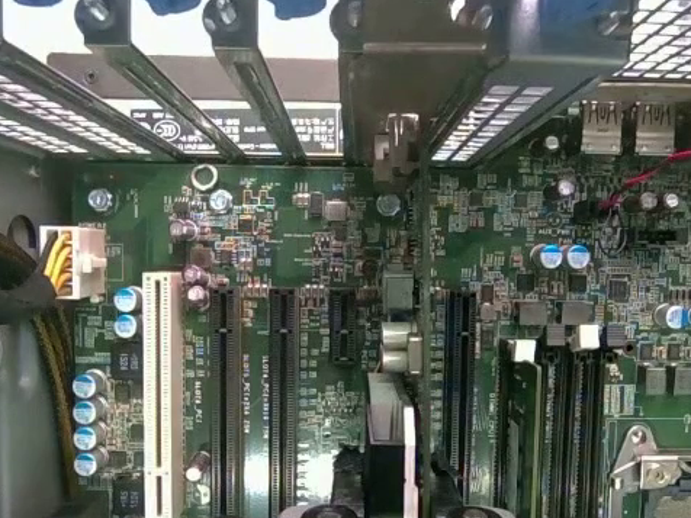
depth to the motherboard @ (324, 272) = 0.203 metres
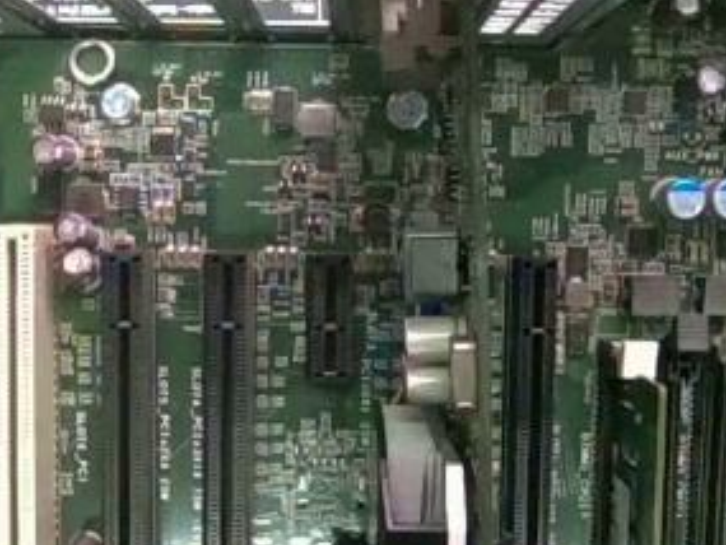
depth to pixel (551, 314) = 0.205 metres
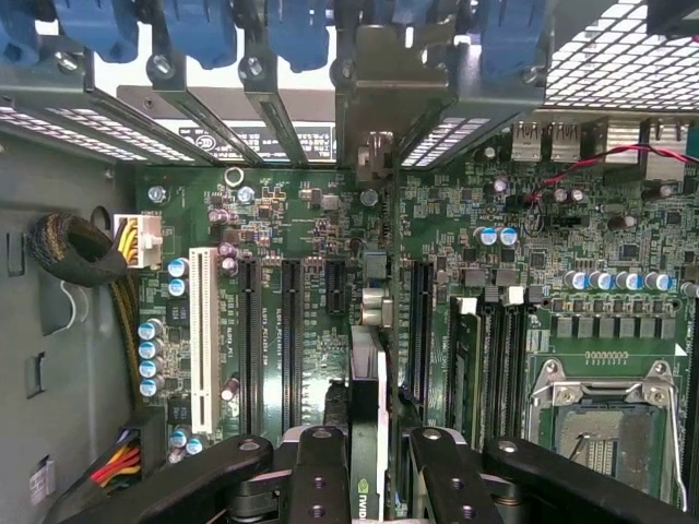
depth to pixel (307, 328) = 0.210 metres
